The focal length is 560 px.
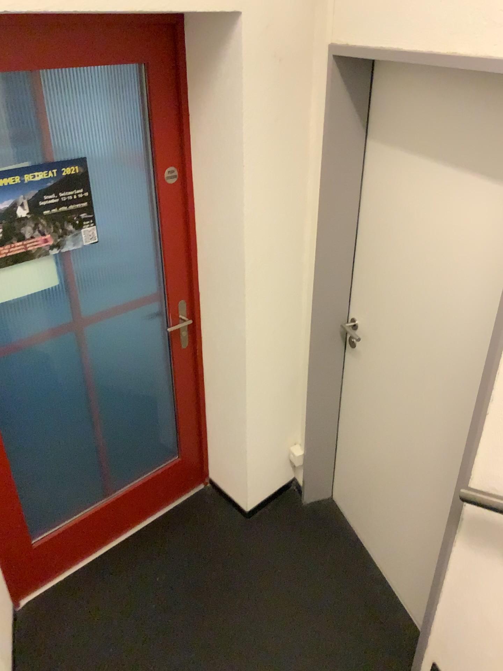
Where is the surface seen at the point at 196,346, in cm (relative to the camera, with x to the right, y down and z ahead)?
(-23, 8, 241)

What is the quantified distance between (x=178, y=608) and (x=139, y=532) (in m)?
0.45

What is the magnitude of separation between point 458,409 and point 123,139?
1.48 m

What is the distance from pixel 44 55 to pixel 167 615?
206 centimetres

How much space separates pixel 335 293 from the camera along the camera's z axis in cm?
223

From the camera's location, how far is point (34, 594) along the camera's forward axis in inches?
90.7

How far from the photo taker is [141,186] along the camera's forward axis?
6.77ft

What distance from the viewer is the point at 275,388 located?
98.2 inches

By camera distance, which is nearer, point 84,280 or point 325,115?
point 325,115

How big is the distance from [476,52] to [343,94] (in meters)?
0.68

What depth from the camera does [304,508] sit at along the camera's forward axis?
2.72 meters

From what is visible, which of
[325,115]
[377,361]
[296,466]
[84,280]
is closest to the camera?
[325,115]

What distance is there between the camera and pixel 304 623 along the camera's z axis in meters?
2.20

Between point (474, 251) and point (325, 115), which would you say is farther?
point (325, 115)

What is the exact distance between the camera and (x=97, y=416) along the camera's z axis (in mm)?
2287

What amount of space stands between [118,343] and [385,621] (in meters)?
1.53

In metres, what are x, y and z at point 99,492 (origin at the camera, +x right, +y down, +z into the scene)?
(-0.68, 0.74, 2.50)

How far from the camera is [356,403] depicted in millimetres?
2373

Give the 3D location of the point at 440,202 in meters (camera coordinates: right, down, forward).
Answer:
(0.56, -0.37, 1.63)

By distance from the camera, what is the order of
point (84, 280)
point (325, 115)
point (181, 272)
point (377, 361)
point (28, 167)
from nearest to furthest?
point (28, 167) → point (325, 115) → point (84, 280) → point (377, 361) → point (181, 272)

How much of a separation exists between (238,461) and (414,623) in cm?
95

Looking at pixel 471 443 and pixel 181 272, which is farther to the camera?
pixel 181 272

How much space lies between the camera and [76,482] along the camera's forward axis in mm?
2361
